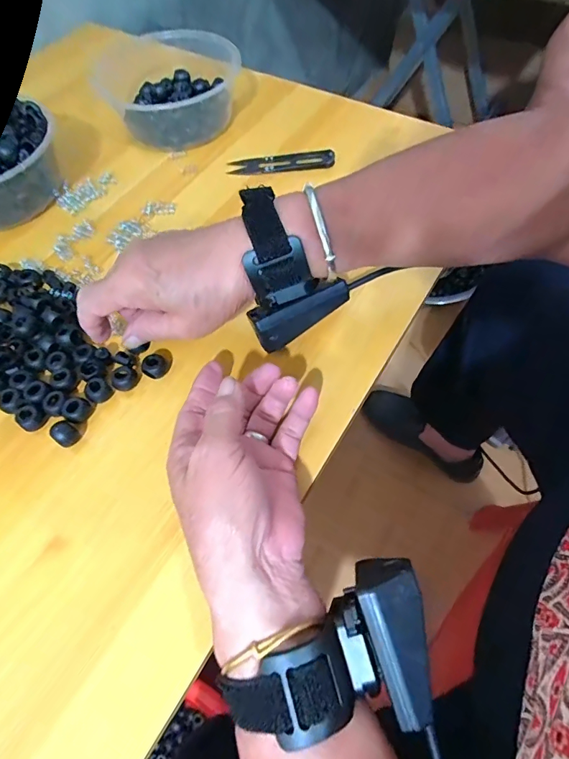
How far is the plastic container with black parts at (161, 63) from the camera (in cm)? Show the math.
Endpoints: (92, 74), (239, 73)
Real span ≈ 15.3 cm
Apparent span = √((239 − 92)² + (74 − 73)²) = 147 px
Focal length ≈ 430 px
Depth = focal length × real span / apparent span = 430 × 15.3 / 147 = 44.8 cm
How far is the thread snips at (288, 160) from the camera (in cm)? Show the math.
Endpoints: (228, 169), (335, 158)
Real span ≈ 10.3 cm
Apparent span = √((335 − 228)² + (169 − 158)²) = 108 px
Depth = focal length × real span / apparent span = 430 × 10.3 / 108 = 41.0 cm
